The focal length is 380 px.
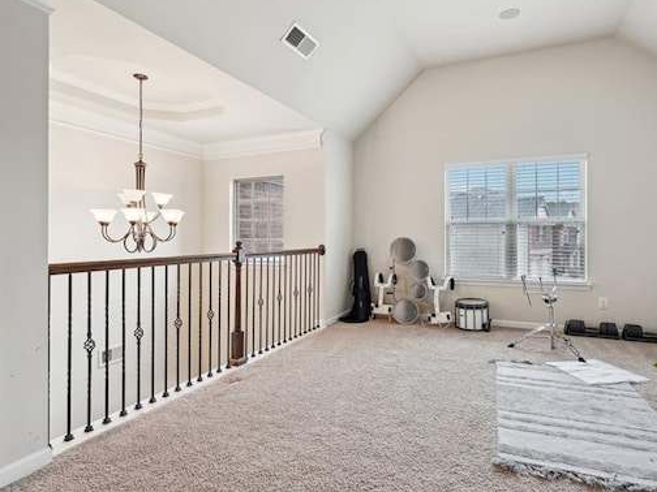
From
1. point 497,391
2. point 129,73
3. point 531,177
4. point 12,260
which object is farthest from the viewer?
point 531,177

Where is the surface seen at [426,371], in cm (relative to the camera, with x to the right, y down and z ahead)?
(81, 103, 307)

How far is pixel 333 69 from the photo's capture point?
3.74m

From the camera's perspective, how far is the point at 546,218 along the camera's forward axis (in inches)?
167

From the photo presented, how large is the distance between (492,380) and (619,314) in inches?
88.0

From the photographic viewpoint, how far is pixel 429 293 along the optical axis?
190 inches

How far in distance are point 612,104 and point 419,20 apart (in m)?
2.31

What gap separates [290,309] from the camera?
4440mm

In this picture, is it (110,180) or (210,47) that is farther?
(110,180)

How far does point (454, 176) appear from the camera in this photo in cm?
472

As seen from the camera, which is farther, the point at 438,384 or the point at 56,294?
the point at 56,294

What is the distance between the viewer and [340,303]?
498 centimetres

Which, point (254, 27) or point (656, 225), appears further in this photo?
point (656, 225)

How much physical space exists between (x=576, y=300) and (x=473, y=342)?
4.52ft

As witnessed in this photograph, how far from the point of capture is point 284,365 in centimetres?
328

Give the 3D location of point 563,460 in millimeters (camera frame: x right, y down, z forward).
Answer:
(1156, 1050, 1791)

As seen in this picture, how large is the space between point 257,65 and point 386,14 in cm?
137

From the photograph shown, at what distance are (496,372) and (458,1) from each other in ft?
10.9

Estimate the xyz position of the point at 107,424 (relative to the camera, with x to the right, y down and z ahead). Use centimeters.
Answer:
(-126, 103, 229)

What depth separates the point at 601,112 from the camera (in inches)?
155

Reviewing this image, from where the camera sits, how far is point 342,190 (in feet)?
16.4

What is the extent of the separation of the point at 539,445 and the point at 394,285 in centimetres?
303

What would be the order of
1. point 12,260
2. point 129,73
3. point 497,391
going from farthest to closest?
point 129,73
point 497,391
point 12,260
